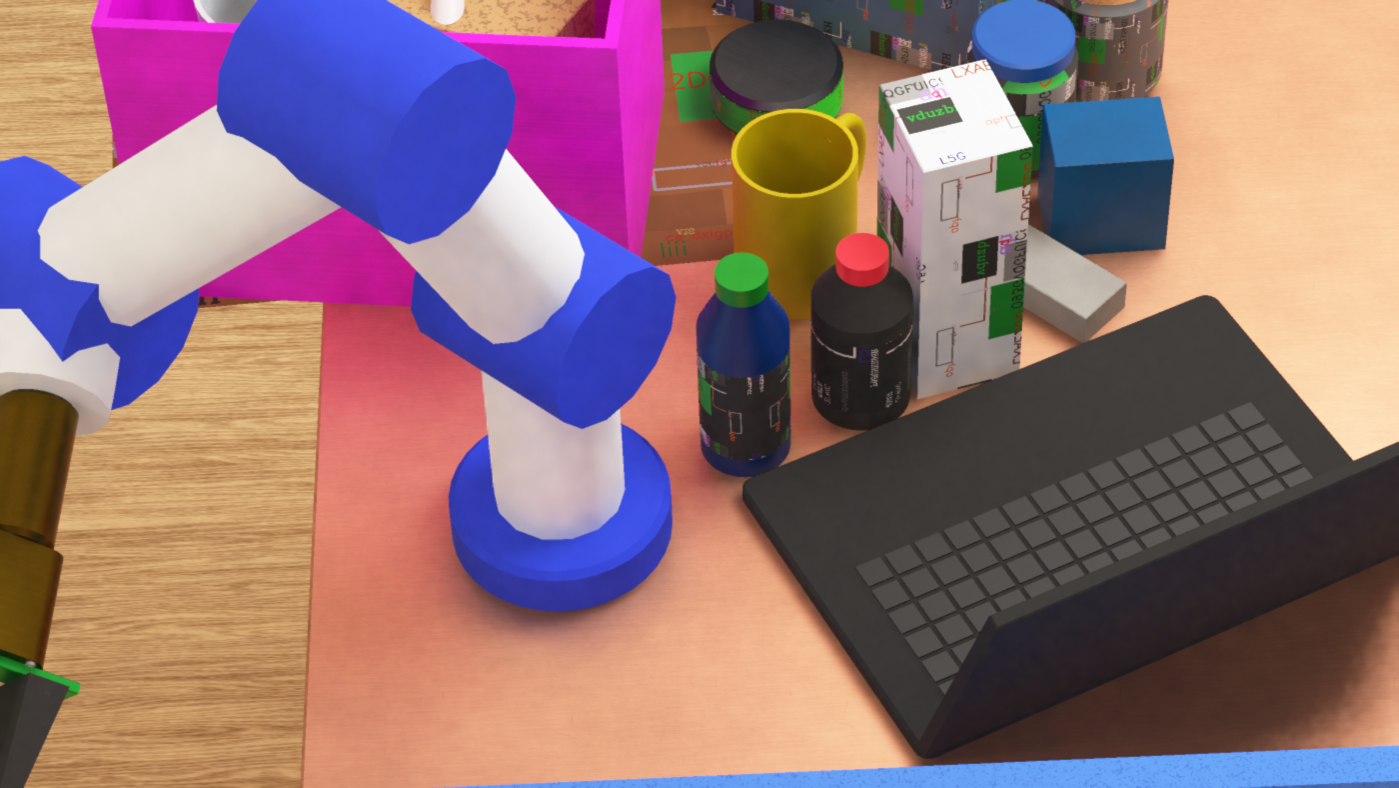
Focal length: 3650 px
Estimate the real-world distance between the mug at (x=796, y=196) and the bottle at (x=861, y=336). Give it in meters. 0.10 metres
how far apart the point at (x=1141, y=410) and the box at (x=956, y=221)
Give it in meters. 0.17 metres
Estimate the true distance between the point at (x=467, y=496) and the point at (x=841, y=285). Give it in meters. 0.24 metres
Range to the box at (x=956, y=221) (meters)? 2.05 metres
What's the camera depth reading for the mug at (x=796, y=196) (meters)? 2.13 metres
